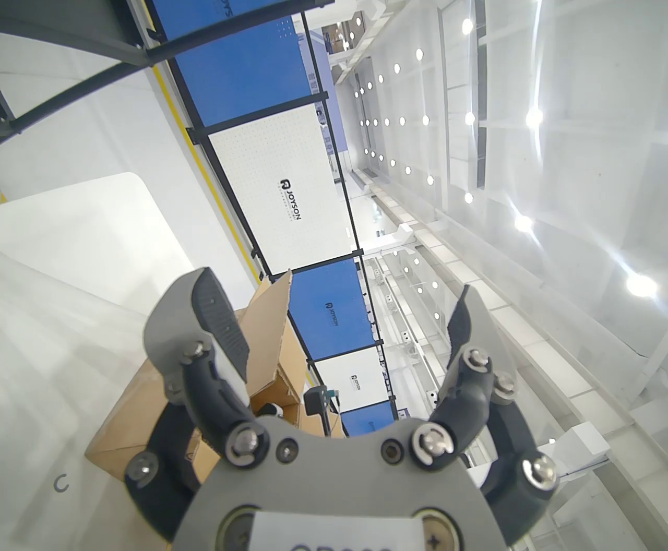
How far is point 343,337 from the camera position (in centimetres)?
341.6

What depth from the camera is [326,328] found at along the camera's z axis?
331.2 centimetres

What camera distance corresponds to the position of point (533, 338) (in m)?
7.61

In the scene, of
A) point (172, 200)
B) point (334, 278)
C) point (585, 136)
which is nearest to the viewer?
point (172, 200)

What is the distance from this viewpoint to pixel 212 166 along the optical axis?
2.16 meters

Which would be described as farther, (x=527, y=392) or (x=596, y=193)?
(x=527, y=392)

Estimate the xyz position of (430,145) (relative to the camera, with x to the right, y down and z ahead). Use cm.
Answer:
(372.4, -544.4, 1027.7)

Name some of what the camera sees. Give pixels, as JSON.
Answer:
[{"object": "box", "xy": [265, 339]}]

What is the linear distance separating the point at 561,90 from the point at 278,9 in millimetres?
8164

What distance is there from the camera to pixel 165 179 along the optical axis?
62.08 inches

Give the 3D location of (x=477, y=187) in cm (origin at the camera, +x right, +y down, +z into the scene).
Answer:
(499.4, -325.0, 902.6)

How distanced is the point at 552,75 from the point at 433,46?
4658 millimetres

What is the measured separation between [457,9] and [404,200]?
7.04 meters

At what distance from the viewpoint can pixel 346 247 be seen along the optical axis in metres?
2.72

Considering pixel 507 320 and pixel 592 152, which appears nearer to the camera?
pixel 592 152

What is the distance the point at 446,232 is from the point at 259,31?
10.44 meters

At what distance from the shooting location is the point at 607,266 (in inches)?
231.65

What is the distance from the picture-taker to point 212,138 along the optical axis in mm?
2044
